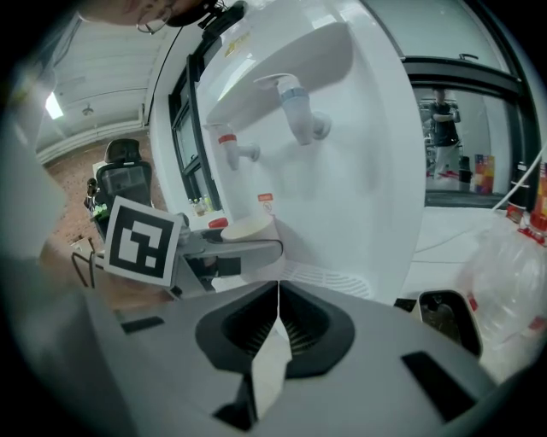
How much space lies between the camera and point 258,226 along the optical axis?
179 mm

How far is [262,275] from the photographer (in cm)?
17.6

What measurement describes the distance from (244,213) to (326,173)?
0.166 m

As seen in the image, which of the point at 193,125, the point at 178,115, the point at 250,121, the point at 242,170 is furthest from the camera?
the point at 178,115

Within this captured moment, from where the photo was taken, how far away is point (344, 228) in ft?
0.471

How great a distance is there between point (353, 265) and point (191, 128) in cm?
209.4

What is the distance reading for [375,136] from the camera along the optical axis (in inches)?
3.44

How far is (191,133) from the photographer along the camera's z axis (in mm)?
1348

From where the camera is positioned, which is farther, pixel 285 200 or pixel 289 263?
pixel 289 263

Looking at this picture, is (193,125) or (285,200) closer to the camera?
(285,200)

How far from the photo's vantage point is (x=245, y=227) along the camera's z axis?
18.2 cm

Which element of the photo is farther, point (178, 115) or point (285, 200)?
point (178, 115)

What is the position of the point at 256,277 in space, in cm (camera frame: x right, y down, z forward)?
(-2.9, 8.6, 17.4)

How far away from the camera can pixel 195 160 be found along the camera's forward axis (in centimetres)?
141.6

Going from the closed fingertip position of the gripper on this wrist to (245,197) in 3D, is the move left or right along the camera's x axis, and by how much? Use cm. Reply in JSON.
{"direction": "left", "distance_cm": 5.1}

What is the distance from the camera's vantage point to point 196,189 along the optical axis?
1.928 m

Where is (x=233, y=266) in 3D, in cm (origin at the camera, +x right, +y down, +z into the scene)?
(-4.8, 5.4, 13.3)

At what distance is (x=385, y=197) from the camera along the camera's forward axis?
101 millimetres

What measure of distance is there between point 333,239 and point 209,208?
1561 mm

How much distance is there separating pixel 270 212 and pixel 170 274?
159mm

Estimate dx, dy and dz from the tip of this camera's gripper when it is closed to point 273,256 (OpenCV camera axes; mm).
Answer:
(2, -5, 51)

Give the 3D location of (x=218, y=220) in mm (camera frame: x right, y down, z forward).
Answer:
(-195, 8, 405)

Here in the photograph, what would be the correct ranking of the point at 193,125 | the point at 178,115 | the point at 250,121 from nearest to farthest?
the point at 250,121 < the point at 193,125 < the point at 178,115

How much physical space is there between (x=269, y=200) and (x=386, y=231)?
6.34 inches

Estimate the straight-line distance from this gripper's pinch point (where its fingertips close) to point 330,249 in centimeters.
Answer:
9.9

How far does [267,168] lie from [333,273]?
0.182 metres

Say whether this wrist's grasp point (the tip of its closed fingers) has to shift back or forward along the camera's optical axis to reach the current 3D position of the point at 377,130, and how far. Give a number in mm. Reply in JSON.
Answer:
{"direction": "back", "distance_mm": 23}
